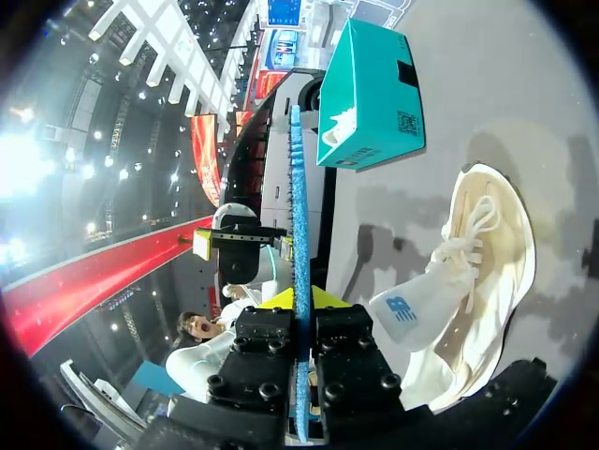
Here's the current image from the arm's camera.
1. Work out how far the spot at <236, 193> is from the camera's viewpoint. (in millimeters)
In camera coordinates, the spot at <236, 193> has a depth of 2550 millimeters.
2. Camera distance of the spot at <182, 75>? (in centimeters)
The z-distance from the camera to the spot at <182, 75> is 419.9 centimeters.
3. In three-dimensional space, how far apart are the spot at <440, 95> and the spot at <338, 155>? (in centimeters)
Measured point to point, the spot at <440, 95> and the spot at <338, 155> are 27.4 centimeters apart.
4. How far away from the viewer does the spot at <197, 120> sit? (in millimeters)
In this image, the depth of the spot at <197, 120> is roughly 5348 millimeters.
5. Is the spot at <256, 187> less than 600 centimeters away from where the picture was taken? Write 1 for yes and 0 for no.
1
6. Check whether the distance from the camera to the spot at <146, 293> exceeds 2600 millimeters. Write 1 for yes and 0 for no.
1
